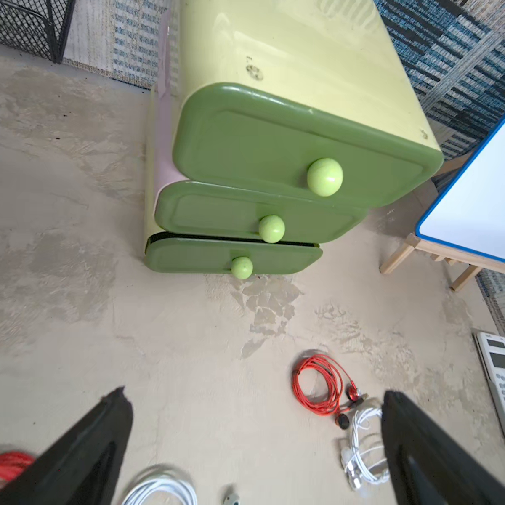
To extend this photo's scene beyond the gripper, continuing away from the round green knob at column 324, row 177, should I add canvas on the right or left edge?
Left

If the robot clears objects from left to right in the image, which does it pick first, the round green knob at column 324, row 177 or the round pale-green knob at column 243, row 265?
The round pale-green knob

